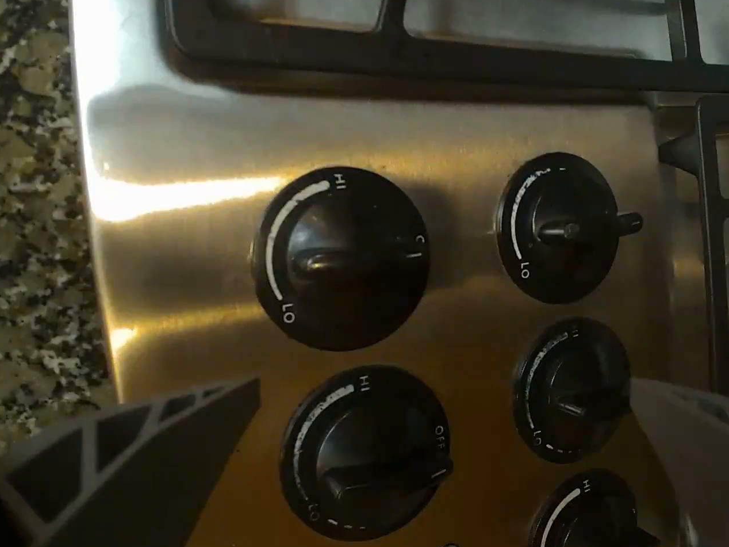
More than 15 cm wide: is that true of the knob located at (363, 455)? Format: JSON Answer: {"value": false}
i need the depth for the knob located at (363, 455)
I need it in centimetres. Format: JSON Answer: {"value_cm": 20.2}
